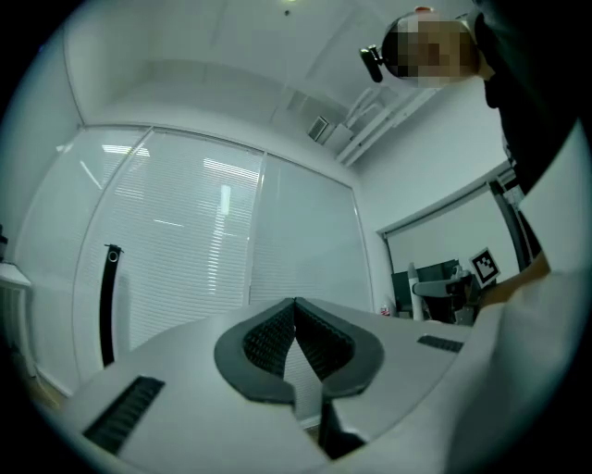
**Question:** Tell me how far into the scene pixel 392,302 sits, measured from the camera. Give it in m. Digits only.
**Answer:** 1.273

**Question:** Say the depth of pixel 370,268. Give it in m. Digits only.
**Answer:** 1.285

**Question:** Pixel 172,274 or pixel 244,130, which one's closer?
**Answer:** pixel 172,274

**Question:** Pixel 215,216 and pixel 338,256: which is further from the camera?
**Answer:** pixel 338,256

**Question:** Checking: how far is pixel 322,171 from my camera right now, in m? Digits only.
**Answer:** 1.479

